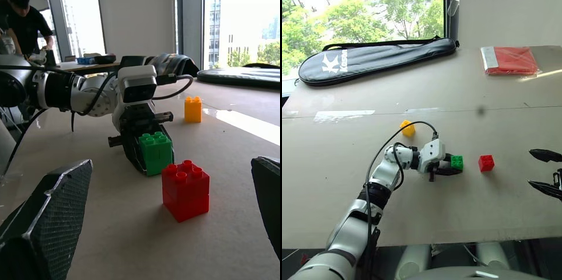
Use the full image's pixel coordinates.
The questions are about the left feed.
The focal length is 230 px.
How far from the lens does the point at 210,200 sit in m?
0.214

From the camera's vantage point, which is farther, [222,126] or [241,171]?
[222,126]

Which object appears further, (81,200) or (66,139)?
(66,139)

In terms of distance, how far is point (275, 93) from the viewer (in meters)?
0.591

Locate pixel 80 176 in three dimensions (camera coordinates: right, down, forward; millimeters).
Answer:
(-23, 14, 89)

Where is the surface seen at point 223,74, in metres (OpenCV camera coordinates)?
(0.284, -0.224, 0.772)

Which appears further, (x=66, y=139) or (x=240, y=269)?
(x=66, y=139)

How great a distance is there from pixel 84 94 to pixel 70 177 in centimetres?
30.7

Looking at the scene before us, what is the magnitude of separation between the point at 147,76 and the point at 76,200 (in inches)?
9.04

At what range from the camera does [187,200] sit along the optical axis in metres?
0.188

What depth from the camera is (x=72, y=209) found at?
0.261ft

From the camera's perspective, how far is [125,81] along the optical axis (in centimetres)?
28.4

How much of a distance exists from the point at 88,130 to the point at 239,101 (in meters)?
0.351

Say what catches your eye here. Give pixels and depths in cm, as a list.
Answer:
- red cube (186, 190): 18.4 cm

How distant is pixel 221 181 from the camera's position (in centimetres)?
24.0

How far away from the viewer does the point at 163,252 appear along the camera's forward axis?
16.6 cm

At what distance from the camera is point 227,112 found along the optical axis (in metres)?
0.460

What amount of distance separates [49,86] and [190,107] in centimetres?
23.9
